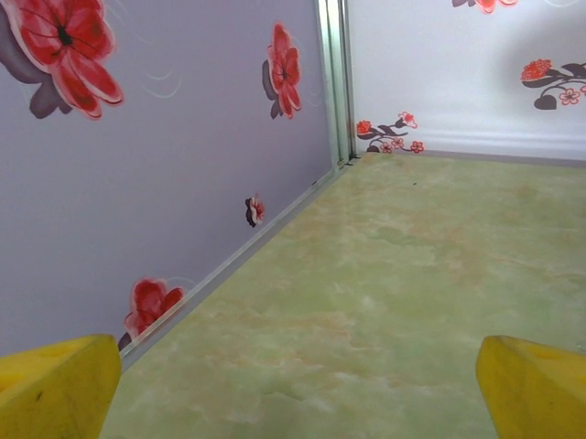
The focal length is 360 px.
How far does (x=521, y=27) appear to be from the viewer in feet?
1.397

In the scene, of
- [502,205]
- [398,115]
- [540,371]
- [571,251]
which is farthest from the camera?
[398,115]

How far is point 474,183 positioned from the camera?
1.414ft

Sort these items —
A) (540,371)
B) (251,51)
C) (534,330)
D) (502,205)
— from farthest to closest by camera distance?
(251,51)
(502,205)
(534,330)
(540,371)

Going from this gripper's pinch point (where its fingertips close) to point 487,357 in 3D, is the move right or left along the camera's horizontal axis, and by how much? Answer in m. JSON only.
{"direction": "right", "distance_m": 0.048}

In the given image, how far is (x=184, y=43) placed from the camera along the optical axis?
0.346m

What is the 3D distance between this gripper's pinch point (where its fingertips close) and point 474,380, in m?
0.178

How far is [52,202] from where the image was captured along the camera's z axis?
0.900ft

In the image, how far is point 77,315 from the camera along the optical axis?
0.996 ft

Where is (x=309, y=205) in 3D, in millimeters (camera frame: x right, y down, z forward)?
(21, -17, 443)

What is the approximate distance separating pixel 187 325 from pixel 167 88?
0.218 m

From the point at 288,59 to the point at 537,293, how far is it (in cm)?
39.2

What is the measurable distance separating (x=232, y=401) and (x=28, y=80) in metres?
0.260

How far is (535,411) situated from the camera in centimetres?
7.4

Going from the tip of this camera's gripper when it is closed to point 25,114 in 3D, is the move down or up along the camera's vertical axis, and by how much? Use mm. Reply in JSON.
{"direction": "up", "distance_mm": 103}

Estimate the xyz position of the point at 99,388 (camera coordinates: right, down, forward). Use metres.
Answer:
(-0.046, 0.041, 0.085)

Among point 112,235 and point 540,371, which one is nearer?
point 540,371

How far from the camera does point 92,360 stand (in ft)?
0.271

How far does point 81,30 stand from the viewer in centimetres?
27.0

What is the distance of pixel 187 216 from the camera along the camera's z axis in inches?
15.11

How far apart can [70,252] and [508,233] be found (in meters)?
0.388

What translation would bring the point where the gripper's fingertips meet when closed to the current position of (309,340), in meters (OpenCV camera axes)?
(0.011, 0.059, 0.168)

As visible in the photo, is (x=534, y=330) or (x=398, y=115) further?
(x=398, y=115)

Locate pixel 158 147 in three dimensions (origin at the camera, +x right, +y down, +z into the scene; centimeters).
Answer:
(-12.8, -6.8, 34.2)

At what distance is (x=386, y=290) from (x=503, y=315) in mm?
84

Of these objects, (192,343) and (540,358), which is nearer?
(540,358)

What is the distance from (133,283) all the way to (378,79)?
444 millimetres
